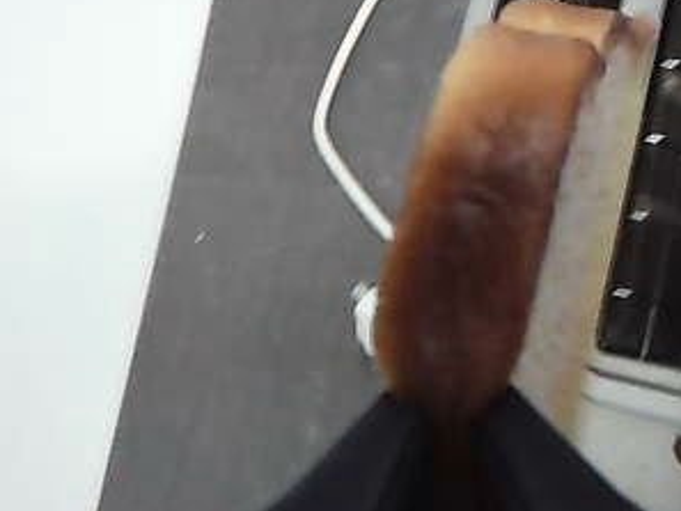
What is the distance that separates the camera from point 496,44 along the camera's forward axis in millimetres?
122

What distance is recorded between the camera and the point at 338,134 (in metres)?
0.689

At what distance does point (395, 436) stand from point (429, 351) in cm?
1.0

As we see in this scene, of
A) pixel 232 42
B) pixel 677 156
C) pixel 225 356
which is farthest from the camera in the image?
pixel 232 42

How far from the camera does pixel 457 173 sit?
116 mm

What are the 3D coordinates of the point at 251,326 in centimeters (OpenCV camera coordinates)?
(-5.9, 4.8, 71.6)

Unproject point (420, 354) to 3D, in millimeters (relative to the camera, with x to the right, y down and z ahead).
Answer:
(9, 11, 115)

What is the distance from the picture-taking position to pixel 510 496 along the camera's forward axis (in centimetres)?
9.7

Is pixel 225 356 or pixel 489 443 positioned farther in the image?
pixel 225 356

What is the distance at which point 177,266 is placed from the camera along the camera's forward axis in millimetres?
792

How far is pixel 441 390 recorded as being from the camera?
0.114 m

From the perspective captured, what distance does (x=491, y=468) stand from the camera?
10.5 centimetres

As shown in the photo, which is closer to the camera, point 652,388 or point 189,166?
point 652,388

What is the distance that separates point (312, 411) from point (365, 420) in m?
0.546

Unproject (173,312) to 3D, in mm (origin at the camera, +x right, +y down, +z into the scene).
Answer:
(-121, 41, 783)

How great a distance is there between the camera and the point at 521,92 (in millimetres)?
117

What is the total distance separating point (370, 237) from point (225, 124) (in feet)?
0.625

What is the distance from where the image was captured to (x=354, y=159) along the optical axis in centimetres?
67.3

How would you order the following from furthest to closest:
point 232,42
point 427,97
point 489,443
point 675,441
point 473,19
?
point 232,42, point 427,97, point 473,19, point 675,441, point 489,443

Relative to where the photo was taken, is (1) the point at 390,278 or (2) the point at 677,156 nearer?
(1) the point at 390,278

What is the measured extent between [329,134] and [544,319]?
1.921ft

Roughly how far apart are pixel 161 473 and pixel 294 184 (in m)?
0.222
